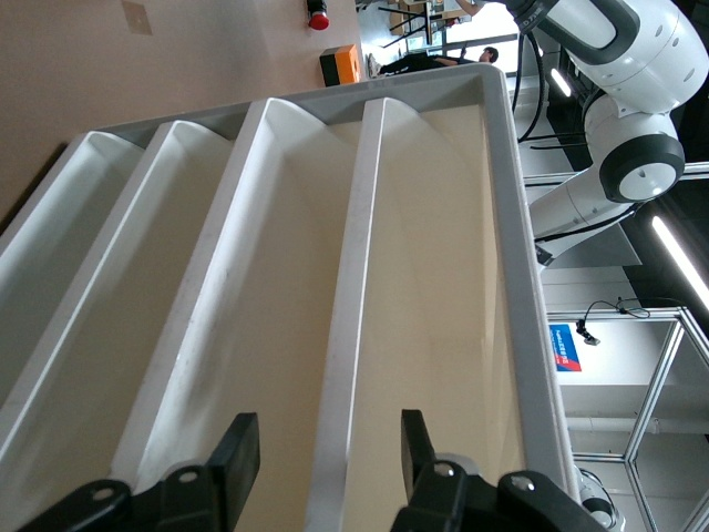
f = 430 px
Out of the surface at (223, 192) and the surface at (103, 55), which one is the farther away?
Farther: the surface at (103, 55)
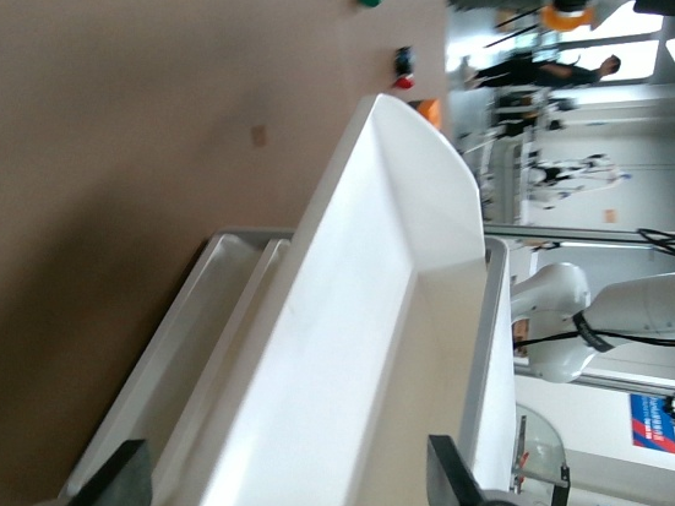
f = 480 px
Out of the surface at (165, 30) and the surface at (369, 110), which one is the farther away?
Farther: the surface at (165, 30)
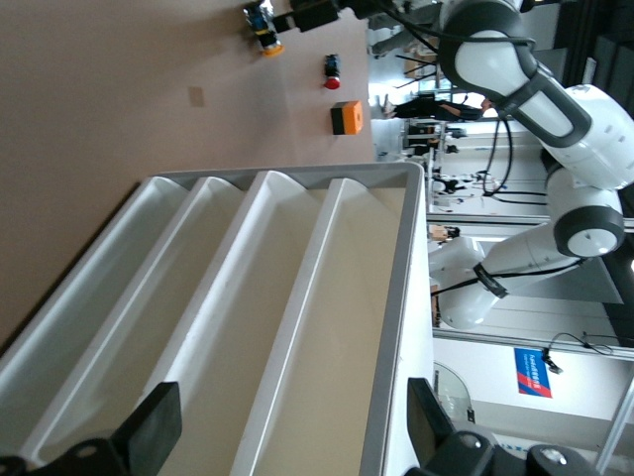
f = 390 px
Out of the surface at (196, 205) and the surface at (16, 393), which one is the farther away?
Farther: the surface at (196, 205)
